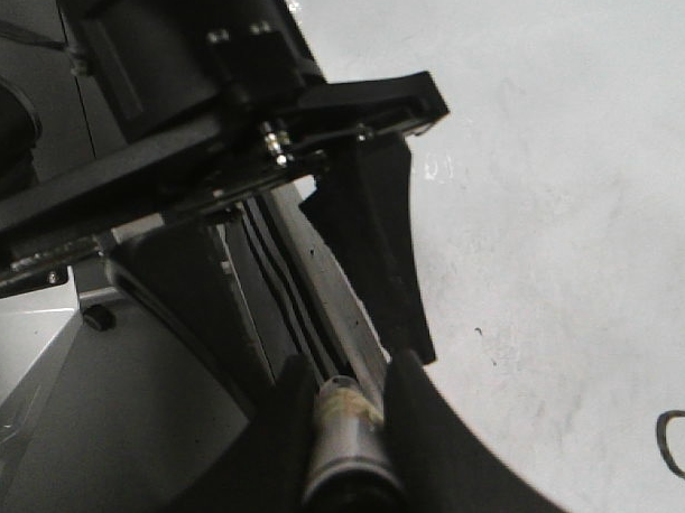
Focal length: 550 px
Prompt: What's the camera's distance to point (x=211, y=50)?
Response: 0.134 m

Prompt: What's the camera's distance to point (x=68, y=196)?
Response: 0.131 m

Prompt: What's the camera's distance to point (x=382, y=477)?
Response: 0.070 m

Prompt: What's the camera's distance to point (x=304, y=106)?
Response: 0.150 m

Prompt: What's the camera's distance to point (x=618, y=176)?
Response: 0.279 m

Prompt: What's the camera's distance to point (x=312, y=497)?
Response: 0.067 m

